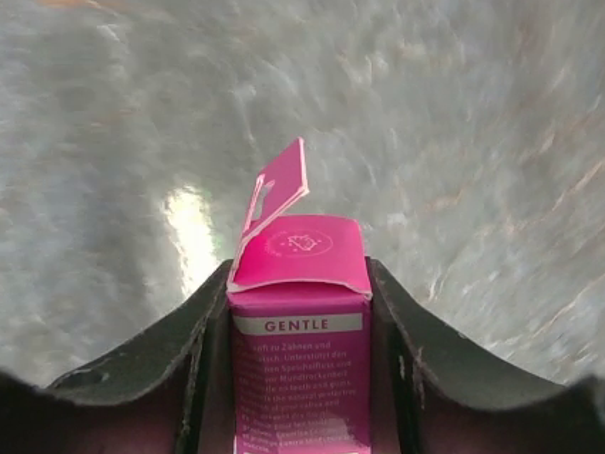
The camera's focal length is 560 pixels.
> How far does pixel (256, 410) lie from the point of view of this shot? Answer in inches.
~4.9 inches
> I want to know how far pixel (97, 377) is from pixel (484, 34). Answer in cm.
~30.7 centimetres
